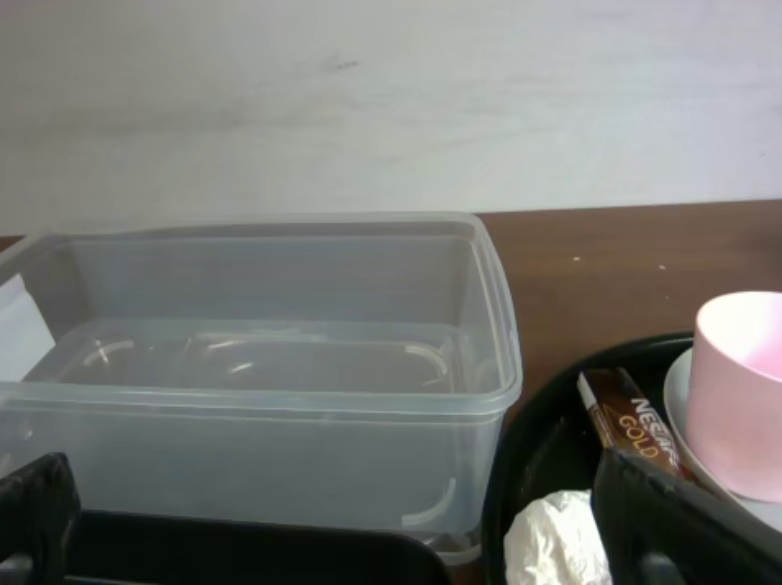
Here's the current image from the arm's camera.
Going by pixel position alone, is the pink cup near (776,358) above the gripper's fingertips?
Yes.

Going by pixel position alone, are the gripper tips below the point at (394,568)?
No.

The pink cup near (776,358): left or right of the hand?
Going by the photo, right.

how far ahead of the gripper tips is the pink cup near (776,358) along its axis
Looks like 15.6 centimetres.

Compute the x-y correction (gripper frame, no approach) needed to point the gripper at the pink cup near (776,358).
Move the gripper 22.3 centimetres right and 7.6 centimetres down.

